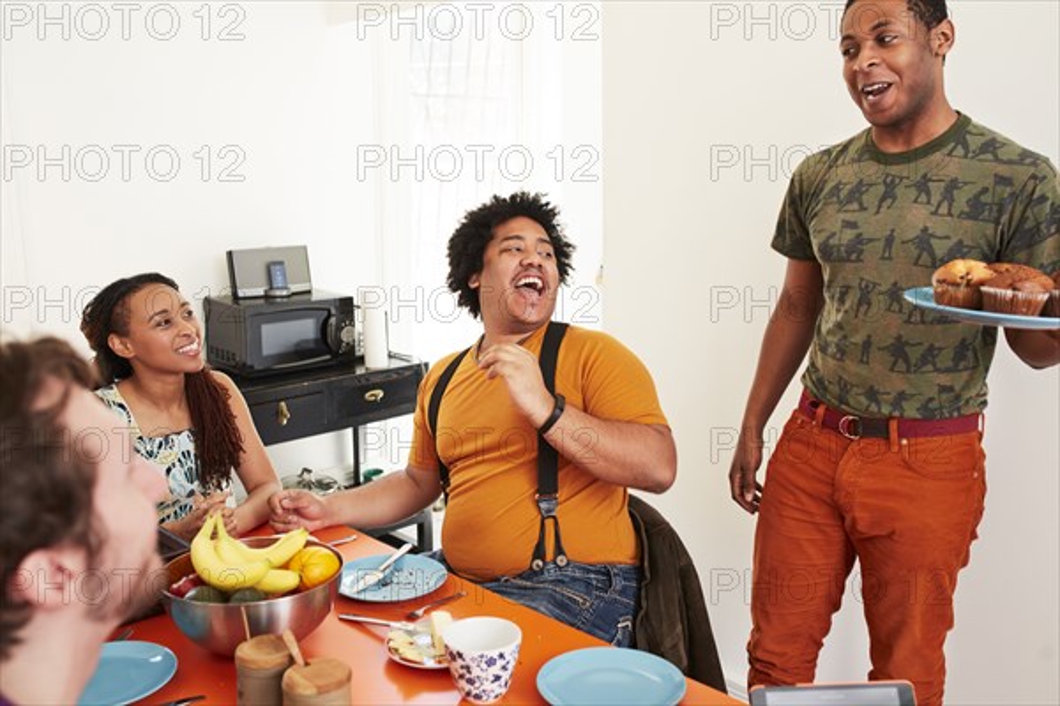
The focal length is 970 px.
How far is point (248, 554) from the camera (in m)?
1.472
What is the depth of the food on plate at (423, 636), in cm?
138.8
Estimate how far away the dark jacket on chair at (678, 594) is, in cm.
183.2
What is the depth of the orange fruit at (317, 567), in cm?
150.0
